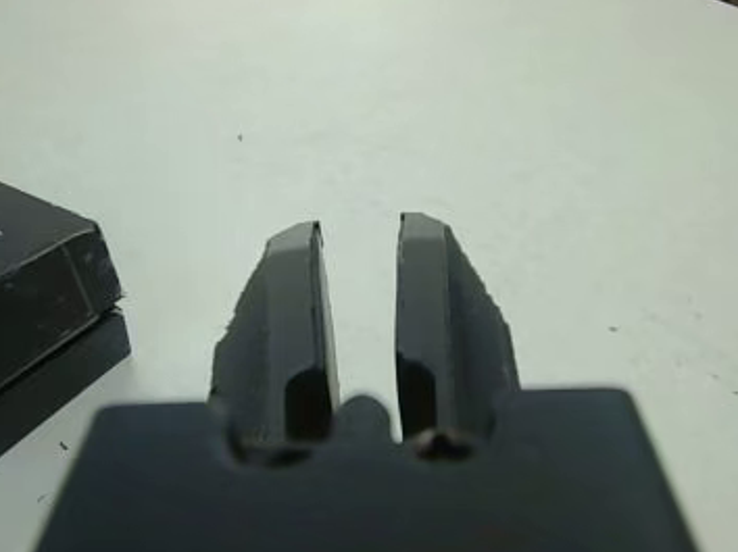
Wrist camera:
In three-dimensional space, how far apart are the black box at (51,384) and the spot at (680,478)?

Roughly 19.3 cm.

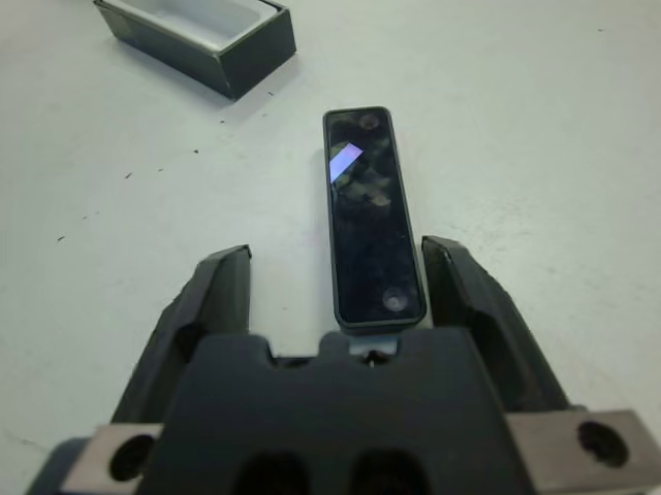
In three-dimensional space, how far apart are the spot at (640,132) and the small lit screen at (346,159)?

Roughly 14.0 cm.

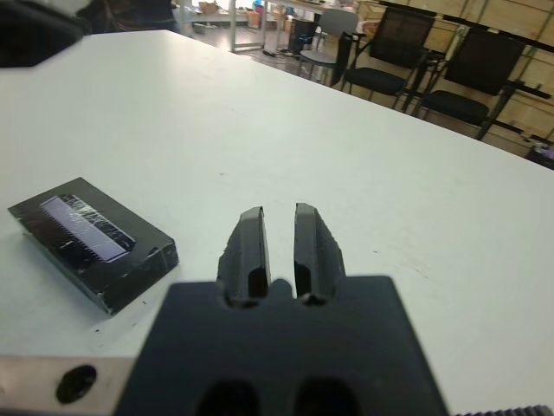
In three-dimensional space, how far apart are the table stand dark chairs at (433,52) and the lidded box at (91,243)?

Roughly 249.3 cm.

